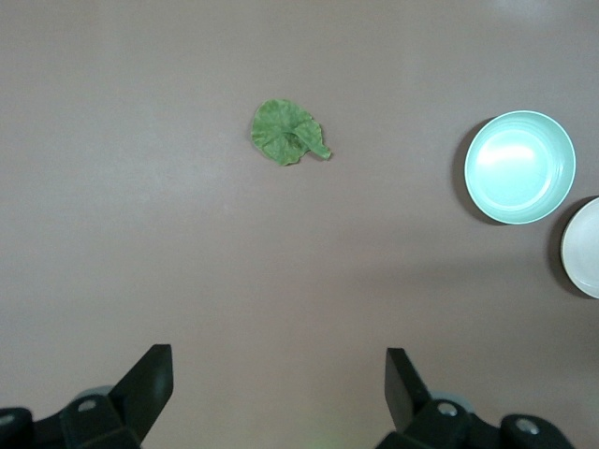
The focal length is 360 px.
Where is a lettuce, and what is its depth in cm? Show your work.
Location: (287, 133)
Endpoints: (251, 137), (320, 125)
Size in pixels = sqrt((320 - 251)^2 + (137 - 125)^2) = 70 px
Real size: about 12.3 cm
Distance = focal length * real size / size in pixels = 360 * 12.3 / 70 = 63.3 cm
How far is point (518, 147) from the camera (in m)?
0.650
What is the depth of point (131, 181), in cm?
65.1
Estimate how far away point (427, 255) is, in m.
0.675
